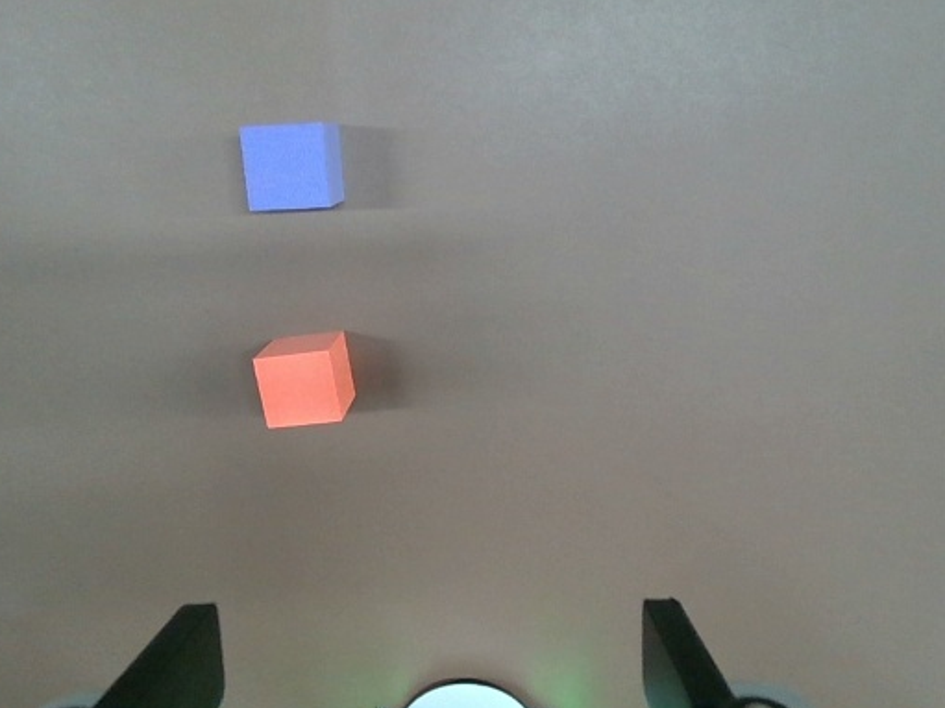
The side of the gripper that the block located at 304,372 is on is the left.
In the pointing direction, the distance still to close between the jaws and the block located at 304,372 is 40 centimeters.
